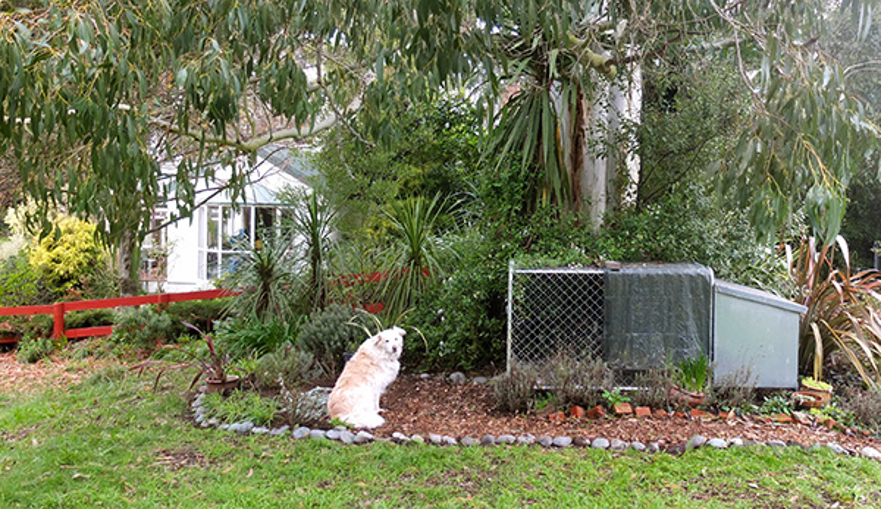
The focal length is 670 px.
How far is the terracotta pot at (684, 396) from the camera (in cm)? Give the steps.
Edge pixels: (668, 392), (705, 401)
Physical size ≈ 30.0 cm
Apparent size = √((705 − 668)² + (401 − 392)²) = 38 px
Distance = focal length × physical size / apparent size = 670 × 30.0 / 38 = 528.9 cm
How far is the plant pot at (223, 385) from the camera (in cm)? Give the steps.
Edge pixels: (206, 389), (239, 381)
Physical size ≈ 30.6 cm
Apparent size = √((239 − 206)² + (389 − 381)²) = 34 px
Distance = focal length × physical size / apparent size = 670 × 30.6 / 34 = 603.0 cm
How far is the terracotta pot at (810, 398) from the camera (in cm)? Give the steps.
Edge pixels: (792, 397), (824, 402)
Physical size ≈ 25.8 cm
Apparent size = √((824 − 792)² + (402 − 397)²) = 32 px
Distance = focal length × physical size / apparent size = 670 × 25.8 / 32 = 540.2 cm
